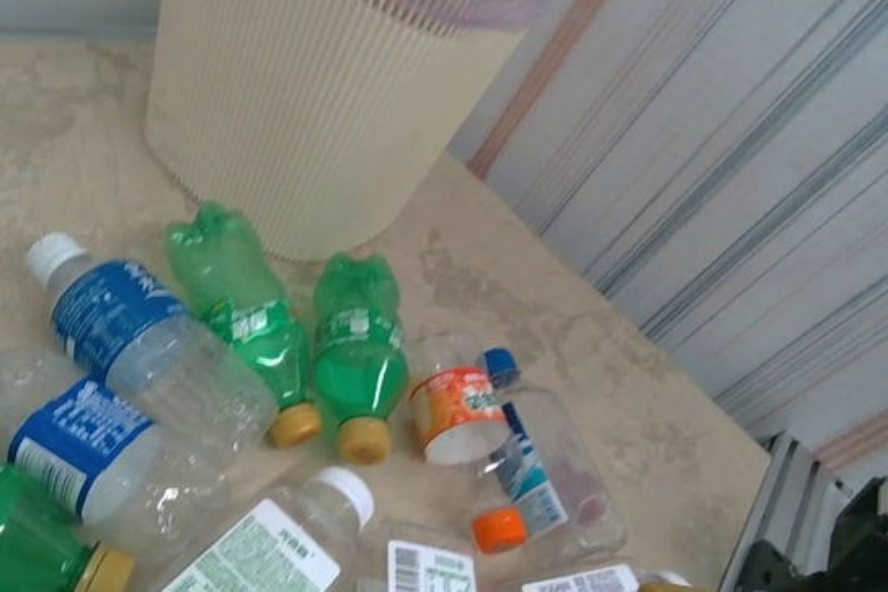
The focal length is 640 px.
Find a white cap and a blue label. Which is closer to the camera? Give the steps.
White cap: at (341, 478), depth ≈ 34.7 cm
Blue label: at (66, 444), depth ≈ 27.6 cm
Compare the depths: 27.6 < 34.7
Closer to the camera: blue label
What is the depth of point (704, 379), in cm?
73.7
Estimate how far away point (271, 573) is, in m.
0.30
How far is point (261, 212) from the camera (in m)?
0.47
